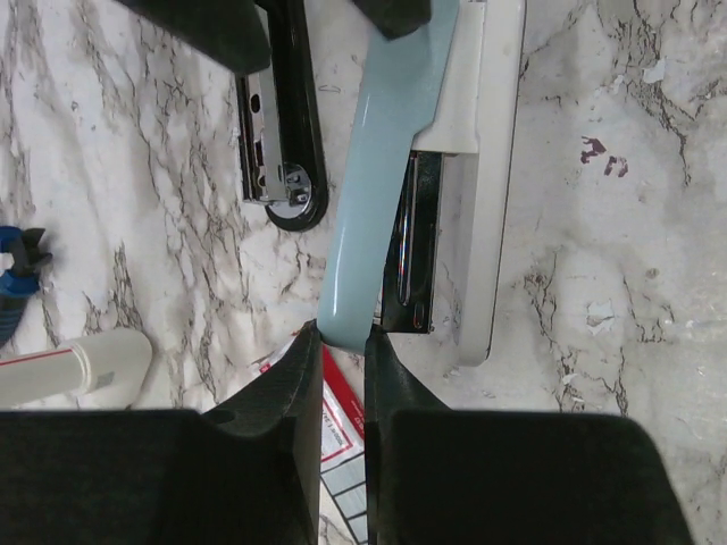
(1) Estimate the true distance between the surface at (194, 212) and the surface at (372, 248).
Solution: Around 0.186 meters.
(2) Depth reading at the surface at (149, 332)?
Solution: Approximately 0.297 meters.
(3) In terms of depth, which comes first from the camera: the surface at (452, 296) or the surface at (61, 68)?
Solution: I'd say the surface at (452, 296).
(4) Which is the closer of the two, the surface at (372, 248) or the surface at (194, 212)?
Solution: Looks like the surface at (372, 248).
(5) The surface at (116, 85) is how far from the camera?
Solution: Roughly 0.289 meters from the viewpoint.
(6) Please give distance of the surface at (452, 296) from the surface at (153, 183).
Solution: ~0.203 meters
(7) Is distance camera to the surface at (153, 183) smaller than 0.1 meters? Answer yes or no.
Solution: no
